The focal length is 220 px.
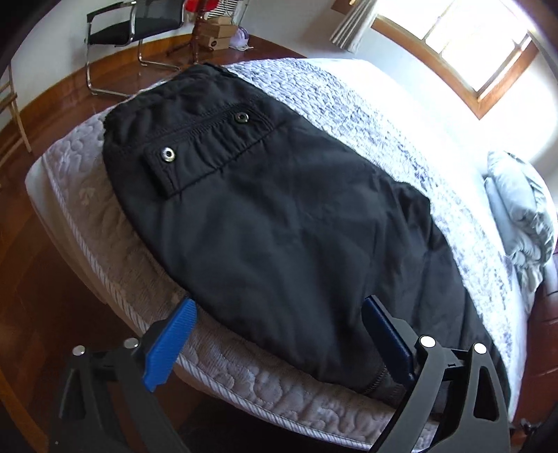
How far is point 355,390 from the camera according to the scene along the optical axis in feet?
0.431

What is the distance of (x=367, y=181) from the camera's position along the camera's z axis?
19.4cm

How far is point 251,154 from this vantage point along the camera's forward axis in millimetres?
157

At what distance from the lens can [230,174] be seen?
0.149 metres

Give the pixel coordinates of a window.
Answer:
[464,38]

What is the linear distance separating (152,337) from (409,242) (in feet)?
0.709

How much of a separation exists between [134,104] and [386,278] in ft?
0.860

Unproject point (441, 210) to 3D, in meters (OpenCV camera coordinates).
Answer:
(0.354, -0.057, 0.362)

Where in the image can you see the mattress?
(91, 216)

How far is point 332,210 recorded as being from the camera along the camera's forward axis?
0.168 m

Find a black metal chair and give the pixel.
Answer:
[132,27]

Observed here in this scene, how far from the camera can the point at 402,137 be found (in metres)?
0.475

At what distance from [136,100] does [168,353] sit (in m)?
0.195

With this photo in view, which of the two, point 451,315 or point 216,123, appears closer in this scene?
point 216,123

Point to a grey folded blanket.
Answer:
(519, 216)

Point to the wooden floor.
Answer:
(45, 272)

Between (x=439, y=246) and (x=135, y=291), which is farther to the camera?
(x=439, y=246)

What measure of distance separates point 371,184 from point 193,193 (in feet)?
0.537

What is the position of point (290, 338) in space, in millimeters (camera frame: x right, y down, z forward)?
(7, 64, 122)

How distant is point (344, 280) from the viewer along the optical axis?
0.490 ft

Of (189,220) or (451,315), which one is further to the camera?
(451,315)

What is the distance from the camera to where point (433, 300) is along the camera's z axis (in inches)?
6.93
